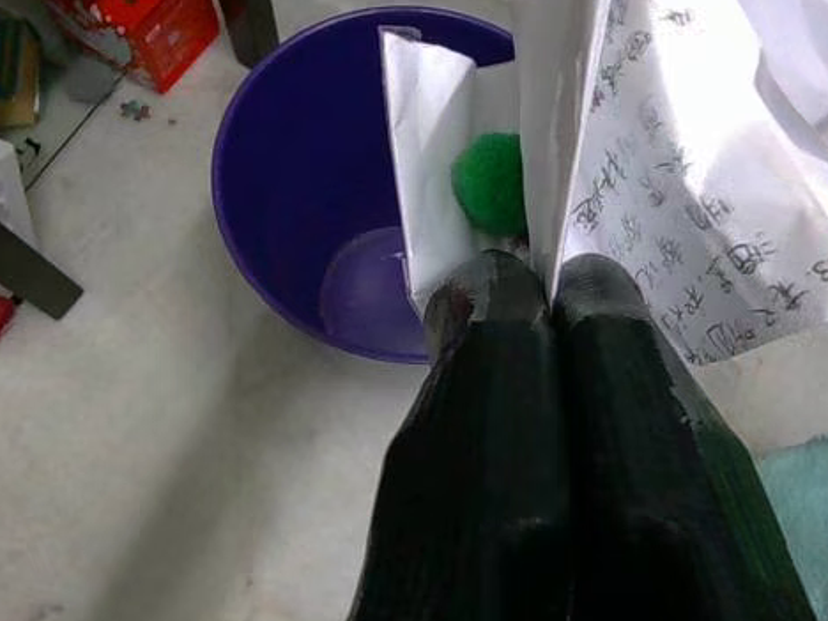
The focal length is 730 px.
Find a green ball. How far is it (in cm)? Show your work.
Position in the image: (489, 168)
Opposite edges: (484, 135), (491, 234)
Size in the image = sqrt((491 - 484)^2 + (234 - 135)^2) = 99 px
Real size ≈ 1.7 cm
Depth = focal length * real size / size in the image = 730 * 1.7 / 99 = 12.5 cm
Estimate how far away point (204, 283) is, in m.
0.780
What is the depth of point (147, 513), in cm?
69.3
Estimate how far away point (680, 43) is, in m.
0.110
